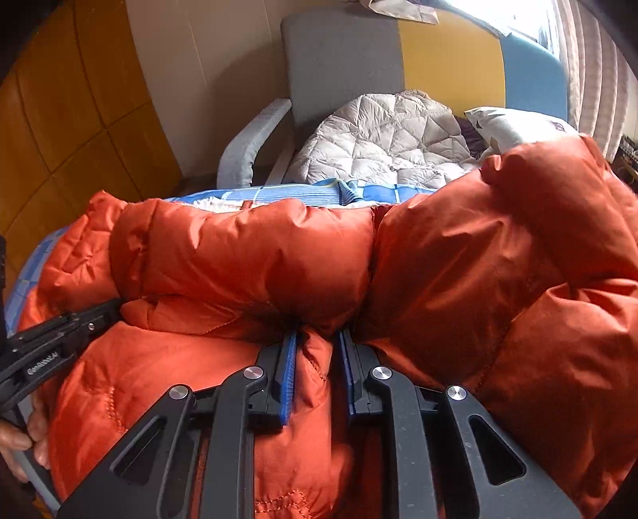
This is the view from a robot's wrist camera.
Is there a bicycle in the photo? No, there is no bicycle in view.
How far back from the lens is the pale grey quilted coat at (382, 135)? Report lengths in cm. I'd say 54.0 cm.
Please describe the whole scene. A large, shiny orange padded item fills the foreground, with black gripper jaws pinching its fabric and a person's fingers visible at the left edge. Behind it is a chair with grey, yellow and blue upholstery, holding a pale quilted item and a white pillow. Wooden panelling is on the left, and a bright window with a curtain is at the upper right.
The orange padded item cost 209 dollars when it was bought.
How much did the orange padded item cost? The orange padded item cost 209 dollars.
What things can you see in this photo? There is an orange puffy jacket or quilted item, black gripper jaws, part of a hand, a chair with grey, yellow and blue upholstery, a pale quilted item, a white pillow, blue patterned fabric and a striped curtain.
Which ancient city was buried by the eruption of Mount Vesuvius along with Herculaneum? Pompeii
